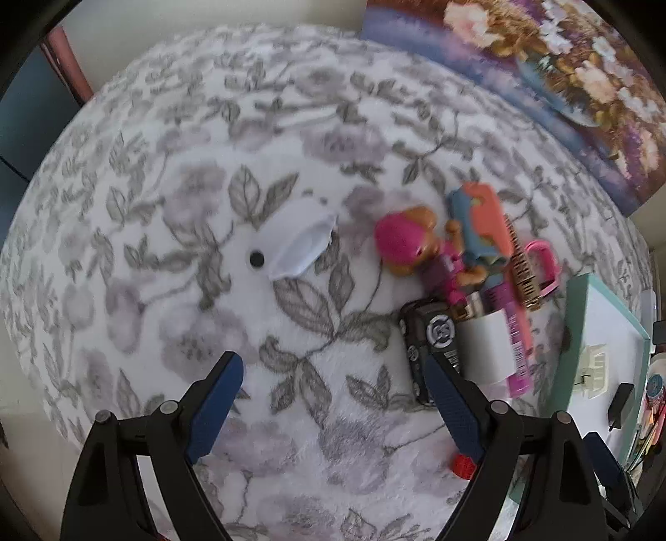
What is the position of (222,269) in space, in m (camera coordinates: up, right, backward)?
(0.012, -0.078, -0.169)

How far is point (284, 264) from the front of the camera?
163 millimetres

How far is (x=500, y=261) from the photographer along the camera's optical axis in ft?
0.498

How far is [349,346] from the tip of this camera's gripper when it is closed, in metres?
0.034

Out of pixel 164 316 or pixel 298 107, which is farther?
pixel 298 107

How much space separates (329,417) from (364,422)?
0.023 m

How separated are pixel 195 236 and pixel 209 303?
2.11 inches

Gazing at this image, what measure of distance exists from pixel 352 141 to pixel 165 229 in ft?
0.574

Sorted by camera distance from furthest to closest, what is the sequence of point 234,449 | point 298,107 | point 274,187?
point 298,107 → point 274,187 → point 234,449

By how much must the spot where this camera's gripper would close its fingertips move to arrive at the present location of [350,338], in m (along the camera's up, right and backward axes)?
(0.001, 0.012, -0.033)

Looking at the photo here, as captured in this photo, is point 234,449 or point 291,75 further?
point 291,75

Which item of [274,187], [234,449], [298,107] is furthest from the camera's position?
[298,107]

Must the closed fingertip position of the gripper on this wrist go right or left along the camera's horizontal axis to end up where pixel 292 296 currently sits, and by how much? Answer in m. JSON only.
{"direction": "left", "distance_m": 0.026}

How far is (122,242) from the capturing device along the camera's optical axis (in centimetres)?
16.9

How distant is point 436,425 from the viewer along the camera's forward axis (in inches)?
5.99

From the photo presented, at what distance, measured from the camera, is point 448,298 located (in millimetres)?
150

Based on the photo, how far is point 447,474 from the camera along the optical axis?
14.3 centimetres

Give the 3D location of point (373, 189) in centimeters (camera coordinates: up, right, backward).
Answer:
(7.5, 3.2, -18.8)

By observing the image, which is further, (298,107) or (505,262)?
(298,107)

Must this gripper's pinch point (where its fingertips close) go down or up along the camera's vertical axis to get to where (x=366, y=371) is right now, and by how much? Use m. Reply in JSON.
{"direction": "down", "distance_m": 0.021}

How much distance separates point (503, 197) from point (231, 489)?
1.120ft

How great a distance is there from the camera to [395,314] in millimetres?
168

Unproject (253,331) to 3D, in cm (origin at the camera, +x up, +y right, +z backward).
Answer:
(-3.0, -5.1, -16.1)

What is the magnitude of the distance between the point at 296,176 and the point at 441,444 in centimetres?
23.3

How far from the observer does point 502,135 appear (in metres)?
0.218

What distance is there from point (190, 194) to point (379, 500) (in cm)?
28.3

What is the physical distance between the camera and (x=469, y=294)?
0.151 m
